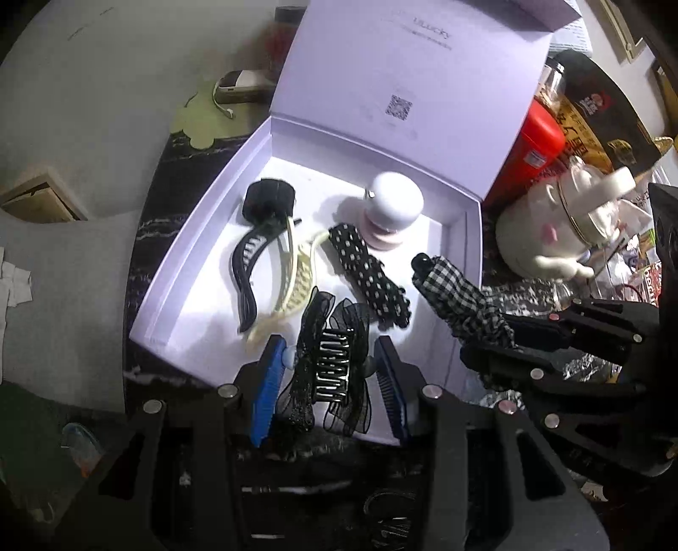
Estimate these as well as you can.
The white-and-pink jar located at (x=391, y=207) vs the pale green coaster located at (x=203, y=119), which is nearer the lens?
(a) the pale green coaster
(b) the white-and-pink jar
b
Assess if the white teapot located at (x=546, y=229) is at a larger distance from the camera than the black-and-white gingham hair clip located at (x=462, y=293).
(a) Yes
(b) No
a
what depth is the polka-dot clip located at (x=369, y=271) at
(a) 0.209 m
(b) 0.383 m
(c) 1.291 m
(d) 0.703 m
a
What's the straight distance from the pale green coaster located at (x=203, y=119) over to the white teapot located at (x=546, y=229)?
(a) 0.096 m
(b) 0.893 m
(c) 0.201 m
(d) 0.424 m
d
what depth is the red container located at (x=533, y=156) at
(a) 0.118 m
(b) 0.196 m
b
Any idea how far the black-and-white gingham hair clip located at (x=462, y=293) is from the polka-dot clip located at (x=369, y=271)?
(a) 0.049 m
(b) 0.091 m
b
